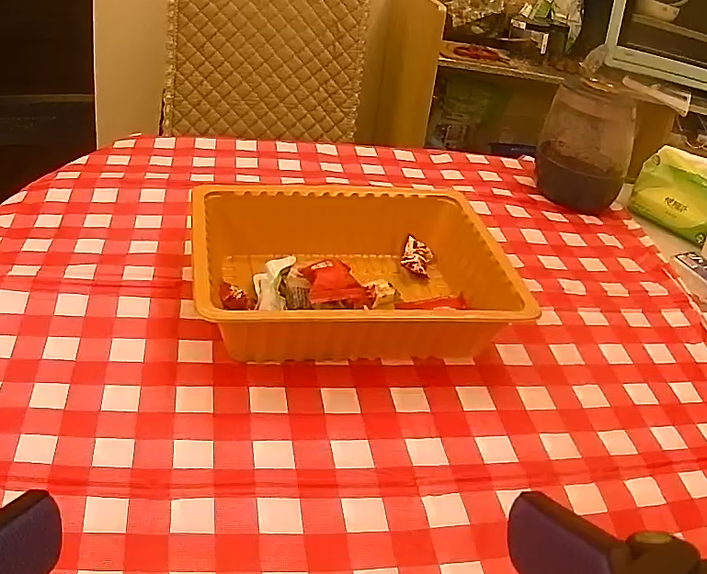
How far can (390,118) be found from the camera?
1631 millimetres

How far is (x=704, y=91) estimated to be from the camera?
4.962 ft

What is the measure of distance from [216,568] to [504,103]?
5.300 ft

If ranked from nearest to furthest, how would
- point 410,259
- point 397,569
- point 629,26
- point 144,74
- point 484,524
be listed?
1. point 397,569
2. point 484,524
3. point 410,259
4. point 629,26
5. point 144,74

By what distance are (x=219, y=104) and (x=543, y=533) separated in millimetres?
1436

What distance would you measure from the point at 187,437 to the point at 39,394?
12.2 cm

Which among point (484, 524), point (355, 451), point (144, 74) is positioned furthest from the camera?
point (144, 74)

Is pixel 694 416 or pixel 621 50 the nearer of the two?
pixel 694 416

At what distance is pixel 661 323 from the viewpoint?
2.234 ft

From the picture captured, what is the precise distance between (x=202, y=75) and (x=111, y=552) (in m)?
1.22

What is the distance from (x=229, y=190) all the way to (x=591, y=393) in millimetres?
382

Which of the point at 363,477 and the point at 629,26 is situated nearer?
the point at 363,477

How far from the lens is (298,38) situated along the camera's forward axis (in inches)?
55.74

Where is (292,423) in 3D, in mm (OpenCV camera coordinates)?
(-44, 99, 491)

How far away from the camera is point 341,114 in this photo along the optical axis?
1510mm

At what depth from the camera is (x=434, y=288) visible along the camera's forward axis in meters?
0.67

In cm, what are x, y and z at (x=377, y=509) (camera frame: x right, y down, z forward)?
(1.7, 14.5, 43.4)

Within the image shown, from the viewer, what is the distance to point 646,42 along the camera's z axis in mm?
1429

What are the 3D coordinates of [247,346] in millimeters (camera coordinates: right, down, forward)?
(-81, 46, 524)

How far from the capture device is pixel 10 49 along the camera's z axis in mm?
2963

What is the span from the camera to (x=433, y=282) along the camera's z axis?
2.224 ft

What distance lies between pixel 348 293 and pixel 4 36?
316.6 cm

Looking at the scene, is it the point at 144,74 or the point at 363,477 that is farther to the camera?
the point at 144,74
